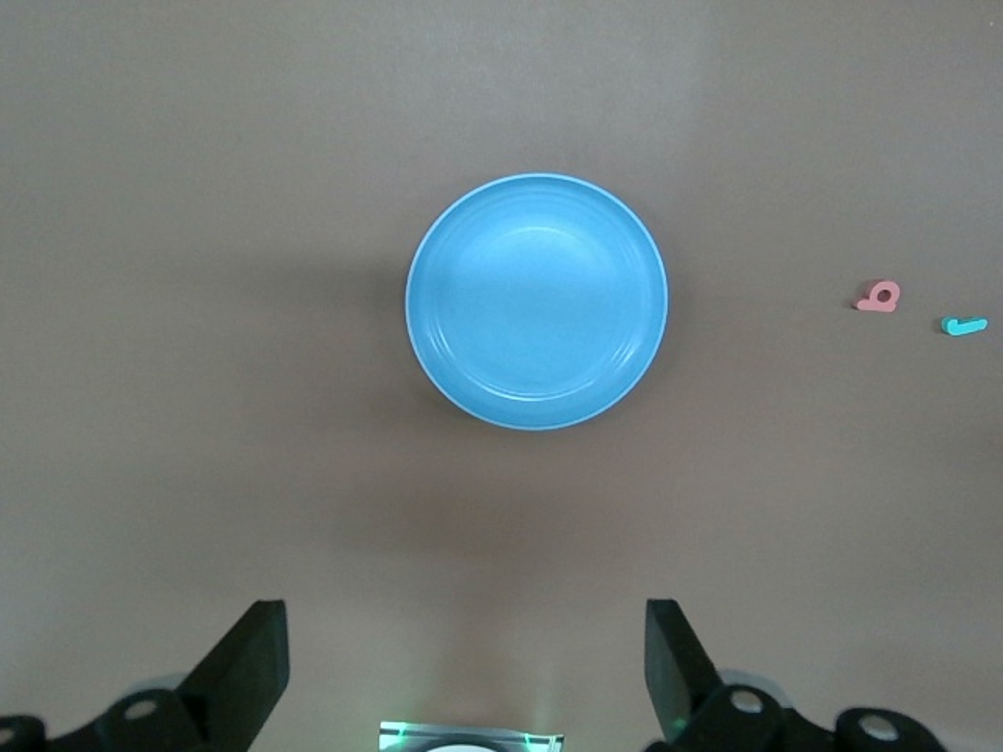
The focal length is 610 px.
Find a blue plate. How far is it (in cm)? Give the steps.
Pixel: (538, 301)
Edges: (406, 301), (668, 301)
Apparent size = 668 - 406 = 262 px
Physical size ≈ 19.7 cm
Depth = focal length · physical size / apparent size = 610 · 19.7 / 262 = 45.9 cm
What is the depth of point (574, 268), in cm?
46.7
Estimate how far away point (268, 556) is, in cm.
55.3
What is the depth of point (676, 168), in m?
0.45
